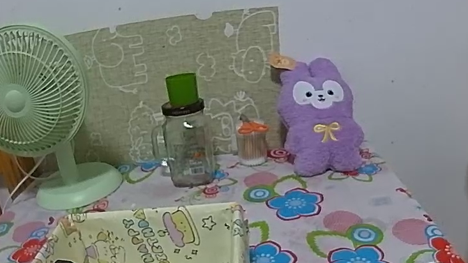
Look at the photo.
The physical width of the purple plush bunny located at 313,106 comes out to 5 in.
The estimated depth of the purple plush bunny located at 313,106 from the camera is 26 in.
